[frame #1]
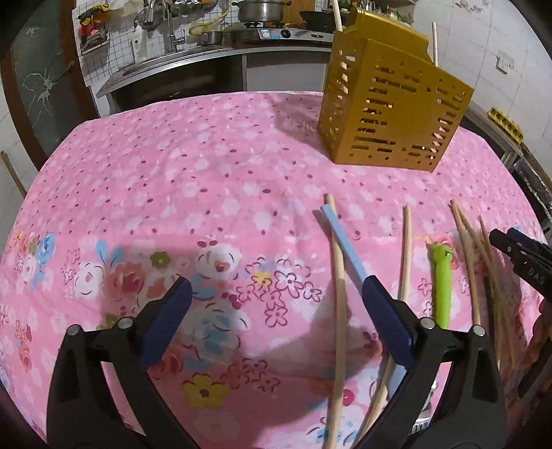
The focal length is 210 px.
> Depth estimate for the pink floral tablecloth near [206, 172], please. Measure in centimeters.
18.5
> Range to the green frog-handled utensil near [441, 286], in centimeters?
12.2
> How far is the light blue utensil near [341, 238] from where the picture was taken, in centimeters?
14.6
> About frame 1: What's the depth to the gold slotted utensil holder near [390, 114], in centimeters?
15.9
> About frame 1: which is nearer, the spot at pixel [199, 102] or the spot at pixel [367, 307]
spot at pixel [367, 307]
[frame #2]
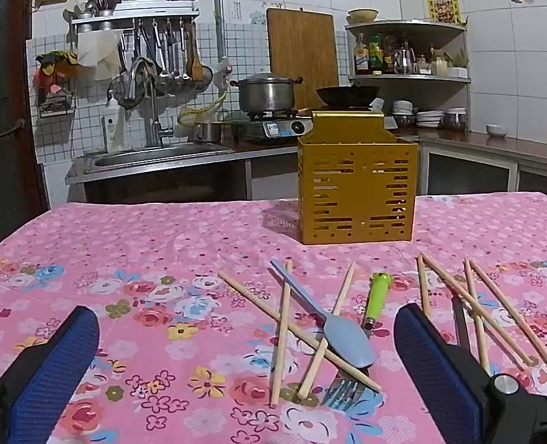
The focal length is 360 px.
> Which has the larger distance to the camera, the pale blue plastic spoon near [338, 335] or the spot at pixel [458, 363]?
pale blue plastic spoon near [338, 335]
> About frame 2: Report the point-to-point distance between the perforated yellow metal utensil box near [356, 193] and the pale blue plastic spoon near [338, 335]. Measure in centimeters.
22.2
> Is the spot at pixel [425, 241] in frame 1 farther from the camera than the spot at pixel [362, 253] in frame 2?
no
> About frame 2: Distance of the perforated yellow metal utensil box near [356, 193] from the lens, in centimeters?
44.4
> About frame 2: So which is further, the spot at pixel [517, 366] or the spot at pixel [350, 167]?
spot at pixel [350, 167]
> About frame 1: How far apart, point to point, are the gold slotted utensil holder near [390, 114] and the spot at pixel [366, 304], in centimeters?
16.4
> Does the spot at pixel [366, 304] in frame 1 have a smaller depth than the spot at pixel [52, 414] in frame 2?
no
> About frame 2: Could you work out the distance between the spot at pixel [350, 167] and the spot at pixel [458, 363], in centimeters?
37.5
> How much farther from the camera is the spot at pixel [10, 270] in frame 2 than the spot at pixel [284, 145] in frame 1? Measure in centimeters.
15.4
